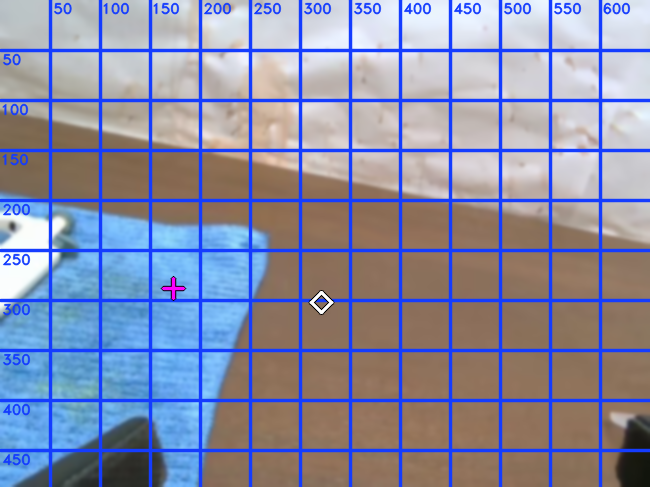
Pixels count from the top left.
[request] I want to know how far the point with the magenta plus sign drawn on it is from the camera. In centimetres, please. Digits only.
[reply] 38.9
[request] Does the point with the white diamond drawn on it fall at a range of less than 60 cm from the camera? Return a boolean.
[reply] true
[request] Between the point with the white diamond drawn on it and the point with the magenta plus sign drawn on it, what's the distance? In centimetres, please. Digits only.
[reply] 11.1
